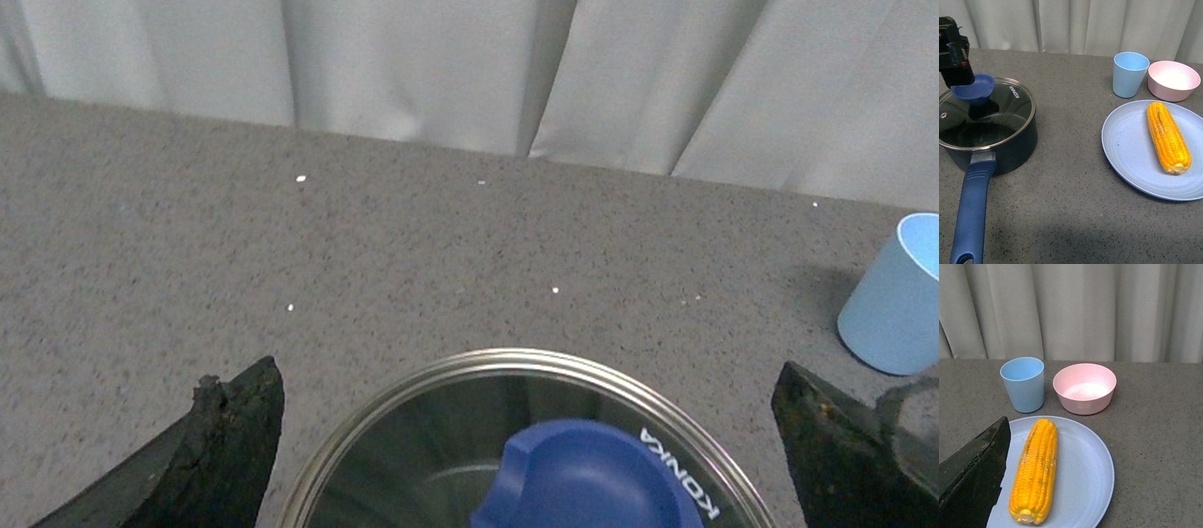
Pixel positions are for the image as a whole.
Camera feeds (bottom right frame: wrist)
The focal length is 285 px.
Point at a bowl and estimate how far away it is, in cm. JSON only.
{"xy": [1084, 387], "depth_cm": 58.4}
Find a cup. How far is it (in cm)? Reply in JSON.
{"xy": [1023, 384], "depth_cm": 48.3}
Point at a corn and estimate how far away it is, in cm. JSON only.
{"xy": [1036, 471], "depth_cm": 35.4}
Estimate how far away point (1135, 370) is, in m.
0.654
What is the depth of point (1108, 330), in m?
0.657
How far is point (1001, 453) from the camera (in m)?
0.089
